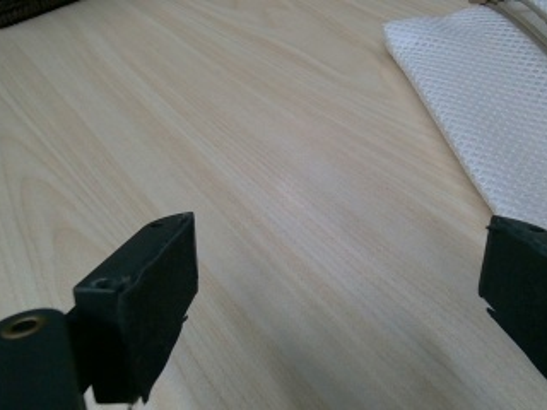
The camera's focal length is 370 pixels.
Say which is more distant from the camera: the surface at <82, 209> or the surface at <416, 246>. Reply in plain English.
The surface at <82, 209> is more distant.
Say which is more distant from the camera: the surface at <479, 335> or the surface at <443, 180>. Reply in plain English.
The surface at <443, 180> is more distant.
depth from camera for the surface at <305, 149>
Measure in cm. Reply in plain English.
I'd say 17.4 cm.
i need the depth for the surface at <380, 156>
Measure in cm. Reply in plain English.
Close to 16.5 cm.
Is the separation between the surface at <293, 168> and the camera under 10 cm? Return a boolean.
False
